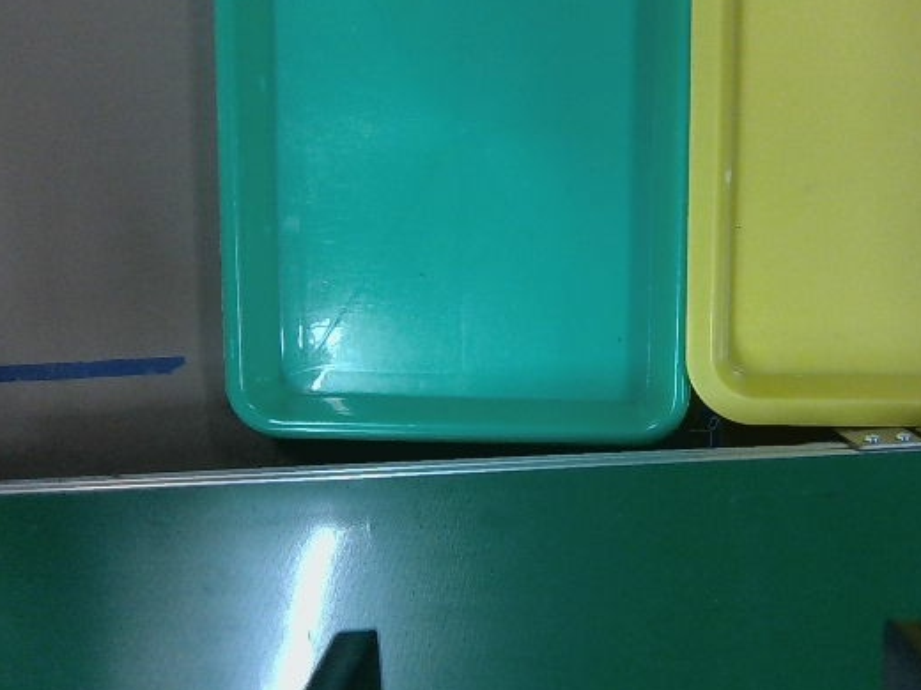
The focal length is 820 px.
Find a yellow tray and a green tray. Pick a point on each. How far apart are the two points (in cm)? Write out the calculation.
Yellow tray: at (916, 154), depth ≈ 43.9 cm
Green tray: at (457, 188), depth ≈ 45.6 cm
Offset in the image plane ≈ 24.7 cm
Depth offset = 45.6 − 43.9 = 1.7 cm
Total distance = √(offset in the image plane² + depth offset²) = √(24.7² + 1.7²) = 24.8 cm
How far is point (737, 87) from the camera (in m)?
0.44
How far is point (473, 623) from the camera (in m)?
0.41
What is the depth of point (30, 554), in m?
0.42
